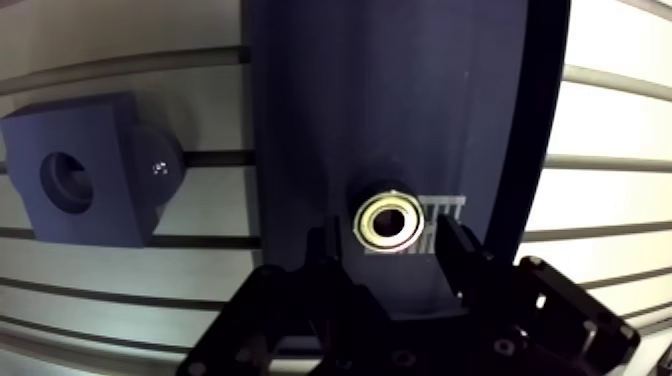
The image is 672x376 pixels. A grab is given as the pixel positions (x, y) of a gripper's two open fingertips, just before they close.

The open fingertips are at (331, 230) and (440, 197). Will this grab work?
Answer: Yes

